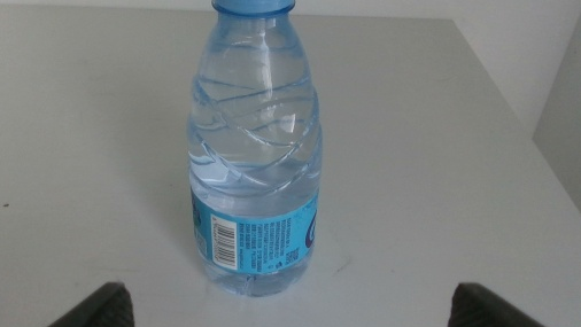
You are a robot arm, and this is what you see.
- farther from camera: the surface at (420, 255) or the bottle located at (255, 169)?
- the surface at (420, 255)
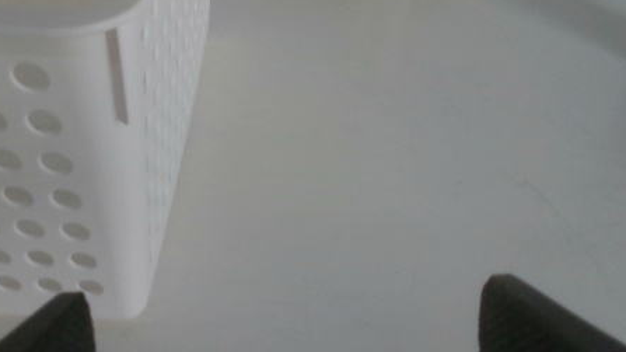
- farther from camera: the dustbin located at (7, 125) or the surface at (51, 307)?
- the dustbin located at (7, 125)
